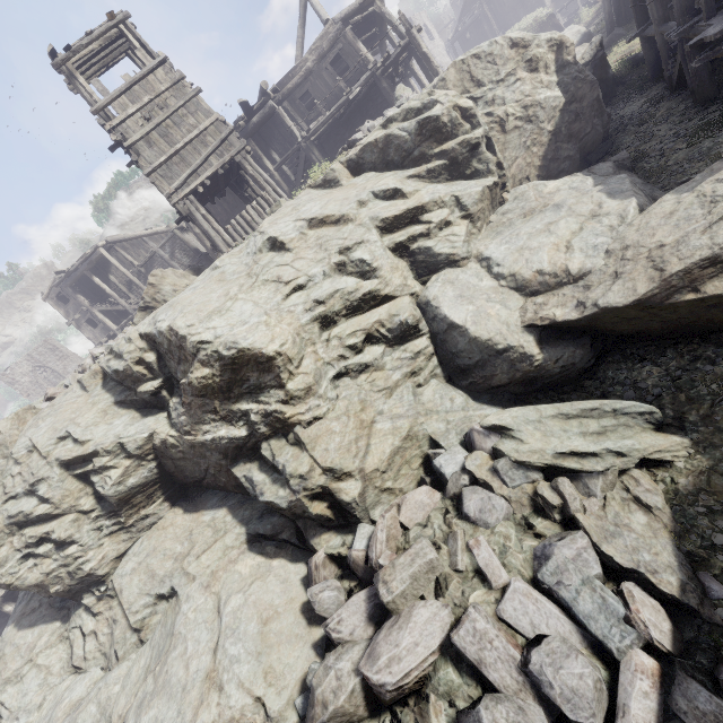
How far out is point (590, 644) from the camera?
4125 millimetres

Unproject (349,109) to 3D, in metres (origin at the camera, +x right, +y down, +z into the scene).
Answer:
(-0.63, -13.36, 19.12)

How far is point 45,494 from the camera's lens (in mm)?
8438

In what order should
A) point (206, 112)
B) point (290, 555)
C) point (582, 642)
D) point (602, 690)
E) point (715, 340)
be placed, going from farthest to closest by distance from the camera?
point (206, 112), point (290, 555), point (715, 340), point (582, 642), point (602, 690)

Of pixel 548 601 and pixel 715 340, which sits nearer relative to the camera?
pixel 548 601

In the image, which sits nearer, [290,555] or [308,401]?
[308,401]

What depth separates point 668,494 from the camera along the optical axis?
197 inches

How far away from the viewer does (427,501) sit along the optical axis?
636cm

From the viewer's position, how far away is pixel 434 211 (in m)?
9.12

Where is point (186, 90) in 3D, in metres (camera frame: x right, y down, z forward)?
(-6.62, -10.26, 13.71)

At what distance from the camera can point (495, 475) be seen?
19.6ft

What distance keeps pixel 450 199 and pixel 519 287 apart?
326cm

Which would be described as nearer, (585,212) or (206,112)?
(585,212)

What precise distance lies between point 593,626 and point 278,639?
16.3 ft

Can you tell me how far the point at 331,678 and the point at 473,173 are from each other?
1188 centimetres

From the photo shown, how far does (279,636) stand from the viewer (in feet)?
20.8

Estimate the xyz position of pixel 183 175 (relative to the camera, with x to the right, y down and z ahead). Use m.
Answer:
(-6.87, -7.18, 13.96)

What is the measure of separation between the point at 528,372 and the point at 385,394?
2849 mm

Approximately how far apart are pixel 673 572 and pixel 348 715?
4447 mm

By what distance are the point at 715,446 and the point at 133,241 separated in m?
37.9

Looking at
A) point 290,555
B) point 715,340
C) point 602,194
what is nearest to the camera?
point 715,340

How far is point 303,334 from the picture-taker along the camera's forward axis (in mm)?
7664

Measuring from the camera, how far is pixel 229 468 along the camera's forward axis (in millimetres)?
8180
